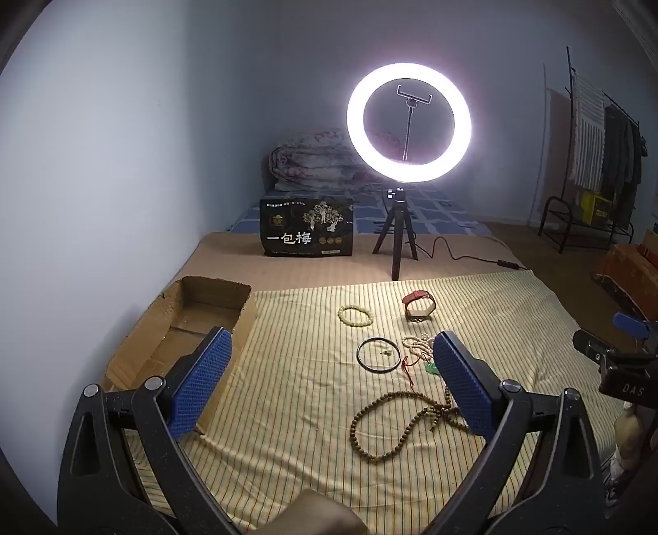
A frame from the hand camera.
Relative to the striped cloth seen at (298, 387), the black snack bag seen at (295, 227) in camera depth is farther.
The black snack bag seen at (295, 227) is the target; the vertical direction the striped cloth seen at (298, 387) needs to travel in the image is up.
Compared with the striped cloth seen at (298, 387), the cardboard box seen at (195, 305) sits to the left in the photo.
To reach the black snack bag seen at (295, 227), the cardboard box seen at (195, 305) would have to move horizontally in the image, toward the right.
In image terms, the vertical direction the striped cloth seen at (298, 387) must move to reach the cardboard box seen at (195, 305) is up.
